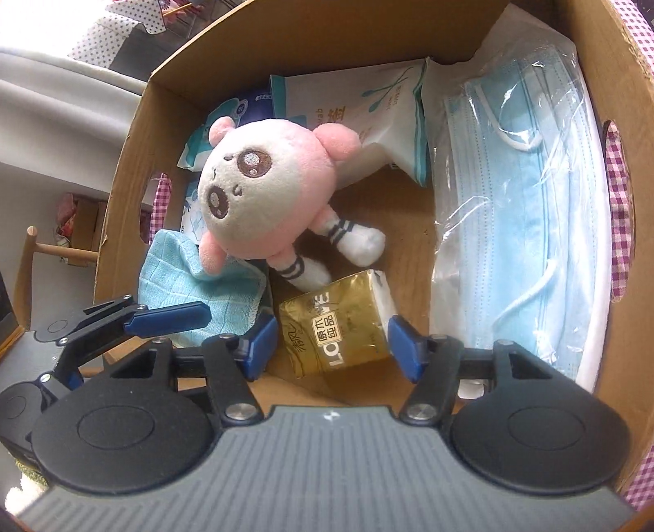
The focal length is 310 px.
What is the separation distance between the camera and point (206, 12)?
139.9 centimetres

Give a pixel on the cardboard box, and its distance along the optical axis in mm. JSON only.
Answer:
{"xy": [123, 172], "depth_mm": 251}

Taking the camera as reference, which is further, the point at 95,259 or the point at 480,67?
the point at 95,259

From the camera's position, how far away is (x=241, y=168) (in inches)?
6.49

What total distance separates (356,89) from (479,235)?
153 mm

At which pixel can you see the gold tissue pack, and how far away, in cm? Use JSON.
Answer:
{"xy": [336, 327], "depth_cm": 16.2}

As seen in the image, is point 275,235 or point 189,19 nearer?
point 275,235

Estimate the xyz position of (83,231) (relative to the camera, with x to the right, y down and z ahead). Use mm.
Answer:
(-1151, -103, 1075)

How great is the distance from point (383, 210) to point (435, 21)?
148 millimetres

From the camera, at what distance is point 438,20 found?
0.520ft

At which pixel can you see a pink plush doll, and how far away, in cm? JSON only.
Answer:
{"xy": [261, 197], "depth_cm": 16.5}

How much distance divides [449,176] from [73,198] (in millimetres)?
1556

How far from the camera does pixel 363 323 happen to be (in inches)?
6.12

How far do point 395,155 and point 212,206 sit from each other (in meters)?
0.116

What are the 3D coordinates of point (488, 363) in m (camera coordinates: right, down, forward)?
(0.052, 0.036, 0.087)

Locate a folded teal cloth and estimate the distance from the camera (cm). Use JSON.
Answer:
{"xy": [195, 286], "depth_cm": 26.4}

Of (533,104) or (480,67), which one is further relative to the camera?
(480,67)

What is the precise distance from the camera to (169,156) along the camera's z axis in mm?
294

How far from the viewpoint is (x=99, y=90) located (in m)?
0.776

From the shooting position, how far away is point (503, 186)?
14.3cm

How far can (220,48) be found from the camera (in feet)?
0.720
